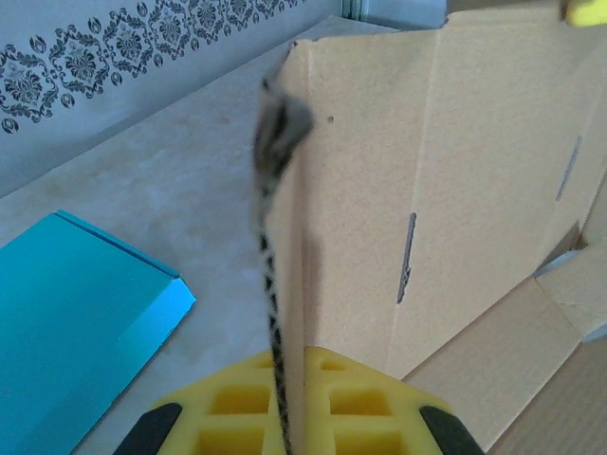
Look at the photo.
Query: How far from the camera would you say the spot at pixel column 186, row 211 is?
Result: About 32.6 centimetres
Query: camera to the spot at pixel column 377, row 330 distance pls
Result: About 14.0 centimetres
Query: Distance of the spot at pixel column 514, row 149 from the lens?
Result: About 15.4 centimetres
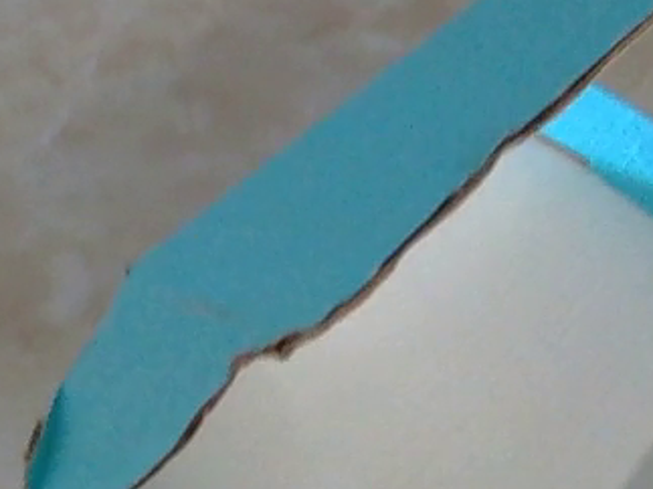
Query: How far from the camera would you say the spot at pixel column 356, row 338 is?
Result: About 25.2 centimetres
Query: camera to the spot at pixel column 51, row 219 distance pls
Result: About 26.2 centimetres
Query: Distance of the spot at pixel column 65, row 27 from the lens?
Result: About 31.1 centimetres
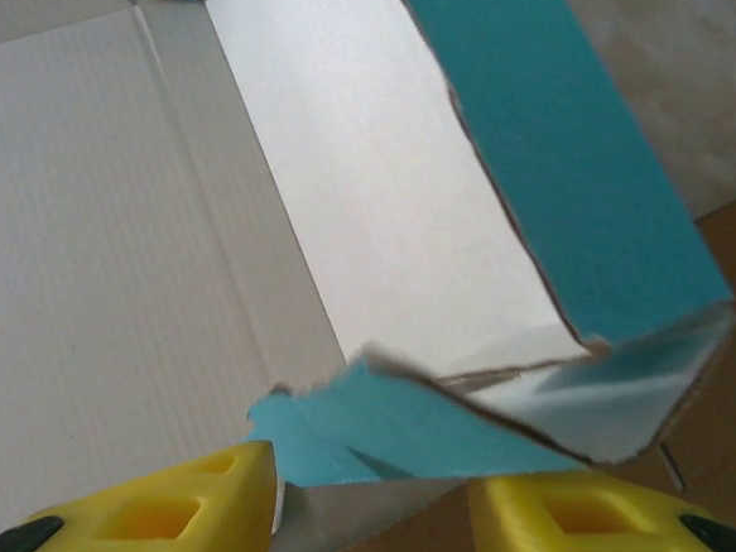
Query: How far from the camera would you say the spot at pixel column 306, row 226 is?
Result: About 17.5 centimetres
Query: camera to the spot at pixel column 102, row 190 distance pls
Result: About 18.9 centimetres
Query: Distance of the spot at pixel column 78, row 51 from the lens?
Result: About 20.5 centimetres
